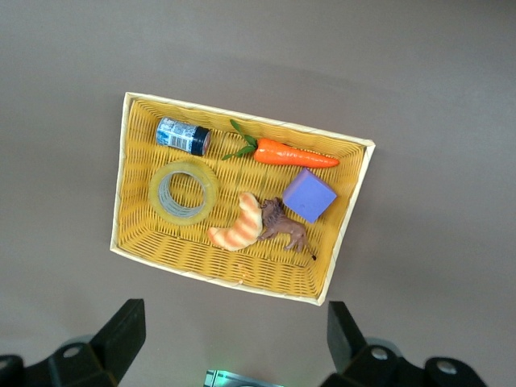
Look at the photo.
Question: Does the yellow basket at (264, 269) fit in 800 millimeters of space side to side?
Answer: yes

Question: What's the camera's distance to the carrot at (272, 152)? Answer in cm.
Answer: 51.5 centimeters

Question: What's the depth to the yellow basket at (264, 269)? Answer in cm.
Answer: 57.3 centimeters

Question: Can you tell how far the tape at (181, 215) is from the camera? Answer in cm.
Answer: 53.8 centimeters

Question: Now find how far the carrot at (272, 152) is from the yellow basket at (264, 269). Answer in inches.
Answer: 8.5 inches

